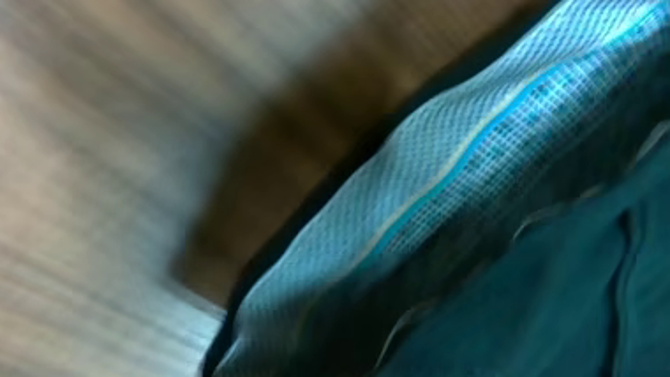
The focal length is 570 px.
The 3D distance between the spot at column 397, row 140 and the spot at column 506, row 217 comes to 4.0 centimetres.
The spot at column 282, row 245 lies at roughly 12.6 centimetres from the camera.
Of the spot at column 397, row 140 and the spot at column 506, row 217, the camera is farther from the spot at column 506, row 217.
The spot at column 418, row 106 is at a depth of 11.8 centimetres.
